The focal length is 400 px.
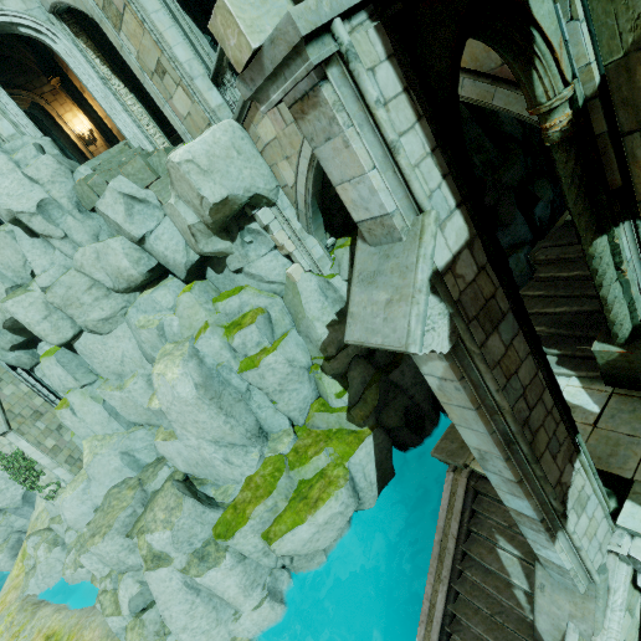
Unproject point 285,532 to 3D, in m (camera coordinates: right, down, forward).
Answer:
(-1.16, 6.93, 12.65)

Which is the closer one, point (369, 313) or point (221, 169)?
point (369, 313)

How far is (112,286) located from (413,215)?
47.8 feet

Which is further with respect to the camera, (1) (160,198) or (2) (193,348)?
(2) (193,348)

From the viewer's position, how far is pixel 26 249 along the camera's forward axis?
14.5 metres

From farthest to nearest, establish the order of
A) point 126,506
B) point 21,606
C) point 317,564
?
point 21,606 > point 126,506 > point 317,564

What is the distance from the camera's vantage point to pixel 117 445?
1724cm

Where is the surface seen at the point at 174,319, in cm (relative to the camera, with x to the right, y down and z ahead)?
(-557, 1, 1521)

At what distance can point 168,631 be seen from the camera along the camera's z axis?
14.2 meters

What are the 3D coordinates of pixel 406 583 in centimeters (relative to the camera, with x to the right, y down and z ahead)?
(267, 817, 1193)

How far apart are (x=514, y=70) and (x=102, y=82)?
52.1 feet

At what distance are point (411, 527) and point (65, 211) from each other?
53.3 ft

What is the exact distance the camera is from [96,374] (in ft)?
58.5

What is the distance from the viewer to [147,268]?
1456 centimetres

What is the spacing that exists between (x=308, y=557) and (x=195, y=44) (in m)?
20.6

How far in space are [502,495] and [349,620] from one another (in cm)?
1035

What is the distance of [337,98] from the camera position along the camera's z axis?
9.69 ft

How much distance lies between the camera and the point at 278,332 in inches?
596

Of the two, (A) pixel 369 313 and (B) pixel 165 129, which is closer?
(A) pixel 369 313

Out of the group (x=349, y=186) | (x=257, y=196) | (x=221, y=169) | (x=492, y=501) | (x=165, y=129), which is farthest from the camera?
(x=165, y=129)

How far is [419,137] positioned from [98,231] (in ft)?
47.4

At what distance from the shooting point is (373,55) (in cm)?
295

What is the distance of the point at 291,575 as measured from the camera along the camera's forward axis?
45.9ft
